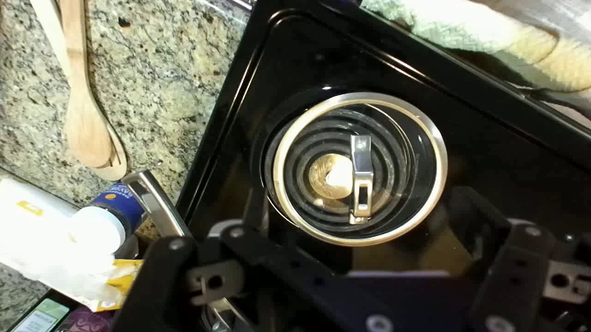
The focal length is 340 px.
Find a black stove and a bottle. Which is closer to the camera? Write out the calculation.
Black stove: pixel (321, 53), depth: about 31.4 cm
Bottle: pixel (105, 222), depth: about 40.8 cm
Comparison: 31.4 < 40.8
Closer to the camera: black stove
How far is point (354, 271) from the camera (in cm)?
43.3
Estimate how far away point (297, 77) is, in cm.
32.7
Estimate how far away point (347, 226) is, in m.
0.379
